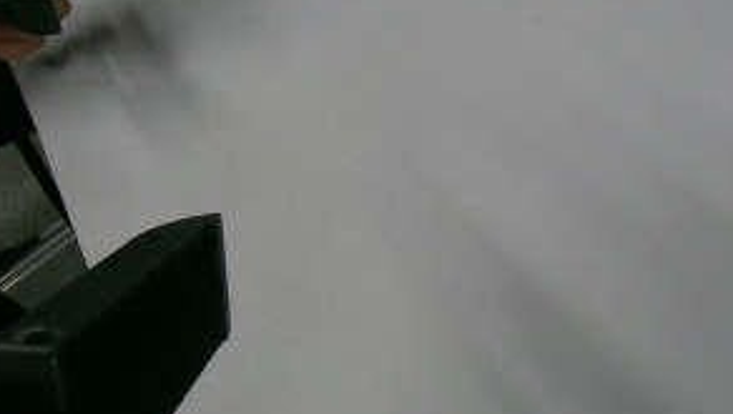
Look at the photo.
- Which one's further back, point (181,209) or point (184,267)?
- point (181,209)
- Which one's further back, point (101,357) or point (242,169)?
- point (242,169)
- Which one's further back, point (345,267) or point (355,84)?
- point (355,84)
- Tell me the distance between point (181,209) and point (345,267).
- 10.9cm
- Give me the depth of point (310,387).
- 22.3cm
